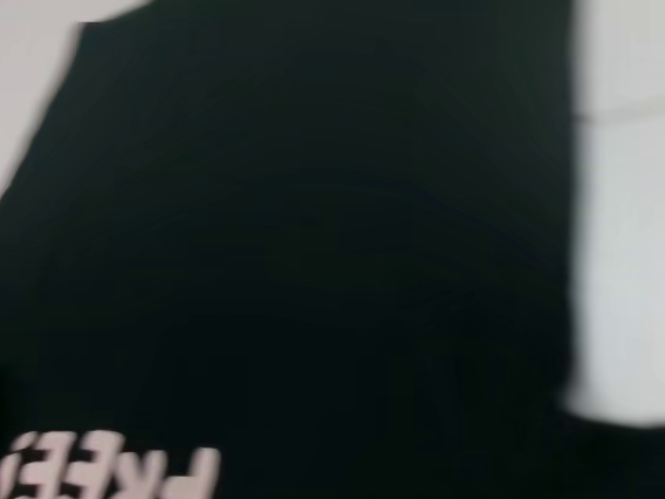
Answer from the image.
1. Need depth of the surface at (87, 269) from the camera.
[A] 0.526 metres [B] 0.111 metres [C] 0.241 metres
A
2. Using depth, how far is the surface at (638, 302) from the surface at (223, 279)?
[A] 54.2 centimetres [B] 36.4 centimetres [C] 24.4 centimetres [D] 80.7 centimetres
C
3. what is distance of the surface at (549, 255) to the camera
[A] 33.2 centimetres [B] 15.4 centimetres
A
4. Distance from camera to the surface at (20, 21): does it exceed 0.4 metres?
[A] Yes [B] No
A
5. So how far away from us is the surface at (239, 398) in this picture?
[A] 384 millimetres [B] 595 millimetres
A
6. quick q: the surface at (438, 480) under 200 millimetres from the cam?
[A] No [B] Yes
A
